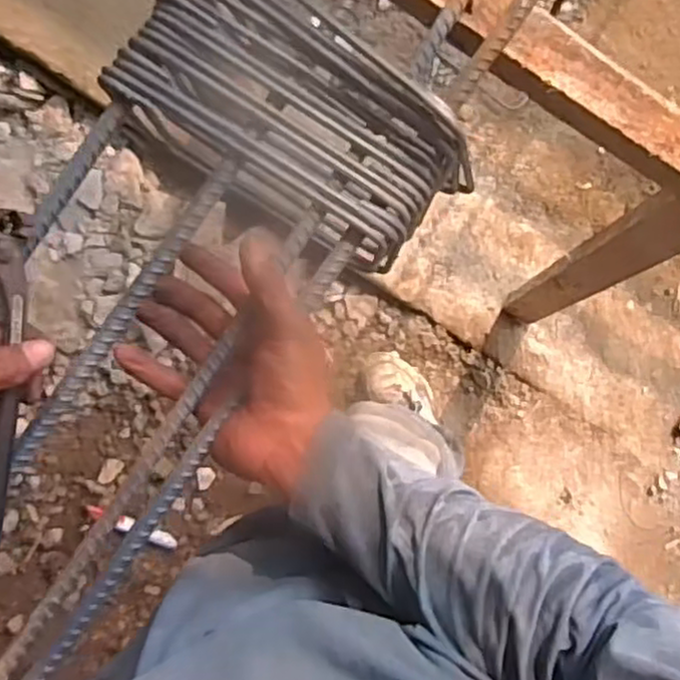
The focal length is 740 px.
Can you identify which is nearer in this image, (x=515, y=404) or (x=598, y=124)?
(x=598, y=124)

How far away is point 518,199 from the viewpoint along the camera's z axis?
1379mm

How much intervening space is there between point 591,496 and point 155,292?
1.09m

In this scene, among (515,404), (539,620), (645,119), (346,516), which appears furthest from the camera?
(515,404)

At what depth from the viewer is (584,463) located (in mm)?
1362

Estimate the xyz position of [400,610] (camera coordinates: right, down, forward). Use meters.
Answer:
(0.038, 0.158, 0.429)

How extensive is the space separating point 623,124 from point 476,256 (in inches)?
33.80

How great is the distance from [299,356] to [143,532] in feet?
0.50

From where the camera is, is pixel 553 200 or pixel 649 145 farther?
pixel 553 200

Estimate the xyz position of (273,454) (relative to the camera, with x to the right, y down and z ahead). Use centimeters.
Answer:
(-3.8, 7.1, 46.2)

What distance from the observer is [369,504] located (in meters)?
0.44

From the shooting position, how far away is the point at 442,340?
54.01 inches

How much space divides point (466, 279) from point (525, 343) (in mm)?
163

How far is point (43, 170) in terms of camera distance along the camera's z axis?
4.666ft

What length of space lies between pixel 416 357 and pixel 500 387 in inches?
6.67

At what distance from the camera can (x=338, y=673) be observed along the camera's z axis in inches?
15.09

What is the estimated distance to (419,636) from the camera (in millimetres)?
423

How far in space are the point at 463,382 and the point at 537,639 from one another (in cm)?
101.2

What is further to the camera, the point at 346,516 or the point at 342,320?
the point at 342,320

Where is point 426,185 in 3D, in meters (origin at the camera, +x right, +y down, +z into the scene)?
(0.062, -0.105, 0.500)

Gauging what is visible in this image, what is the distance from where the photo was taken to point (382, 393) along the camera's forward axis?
1.34 metres

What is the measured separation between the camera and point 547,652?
0.38 meters

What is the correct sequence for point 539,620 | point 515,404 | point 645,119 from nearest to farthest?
point 539,620 → point 645,119 → point 515,404
